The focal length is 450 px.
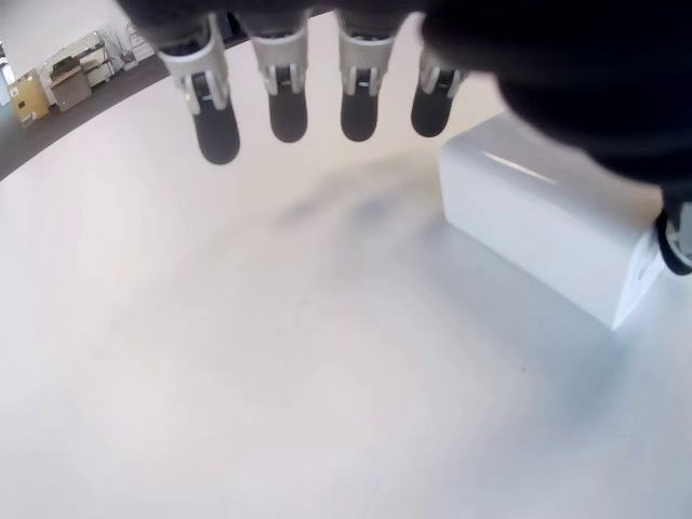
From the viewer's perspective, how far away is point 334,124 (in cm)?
21.6

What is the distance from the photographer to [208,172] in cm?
20.9

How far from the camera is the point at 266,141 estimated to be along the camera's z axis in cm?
22.0
